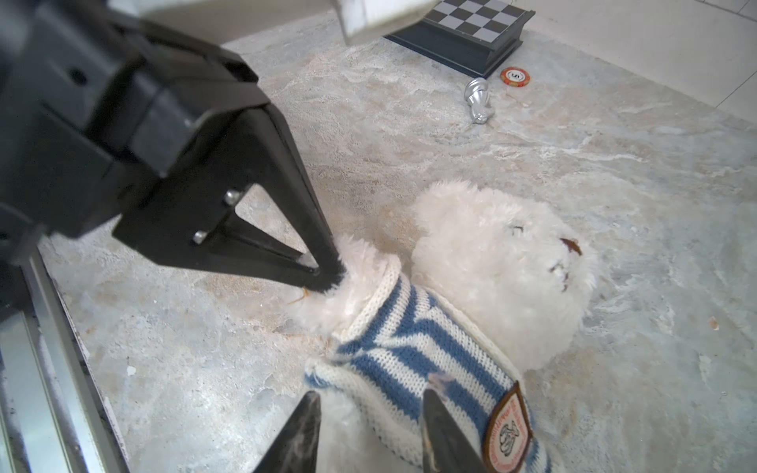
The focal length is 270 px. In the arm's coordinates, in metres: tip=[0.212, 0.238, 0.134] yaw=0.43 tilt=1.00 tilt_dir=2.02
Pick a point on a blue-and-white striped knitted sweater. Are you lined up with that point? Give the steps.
Blue-and-white striped knitted sweater: at (406, 343)
Where the gripper would land, going straight down: (362, 409)
Offset right in the picture ≈ 0.021 m
Offset up in the picture ≈ 0.027 m
Picture right, in the arm's axes = (cos(yaw), sin(yaw)) = (cos(0.43), sin(0.43)) = (0.909, 0.417)
Picture up, in the arm's axes = (-sin(yaw), cos(yaw)) = (-0.417, 0.909)
Move = offset right × picture right + offset up × picture up = 0.021 × (0.909, 0.417) + 0.027 × (-0.417, 0.909) = (0.008, 0.033) m
New position = tip + move = (0.212, 0.238) + (0.008, 0.033) = (0.220, 0.271) m
Length of the move = √(0.008² + 0.033²) = 0.034 m
Lined up (within 0.02 m)? 0.034 ≥ 0.02, so no
